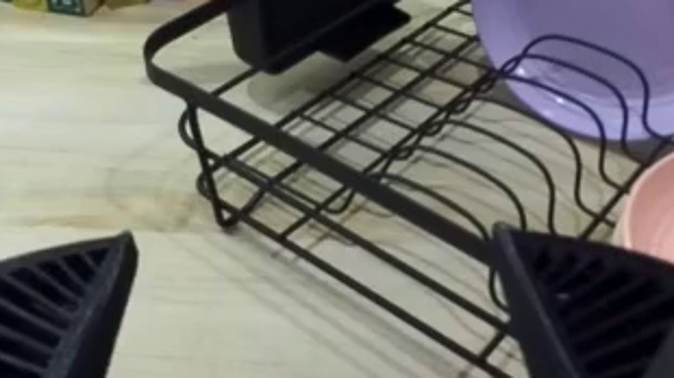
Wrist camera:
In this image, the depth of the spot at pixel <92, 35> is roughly 56 centimetres.
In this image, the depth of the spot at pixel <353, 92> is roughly 51 centimetres.
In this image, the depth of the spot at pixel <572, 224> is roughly 41 centimetres.
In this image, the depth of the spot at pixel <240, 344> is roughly 36 centimetres.
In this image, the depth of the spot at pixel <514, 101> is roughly 50 centimetres.
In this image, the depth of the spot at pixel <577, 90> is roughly 47 centimetres.
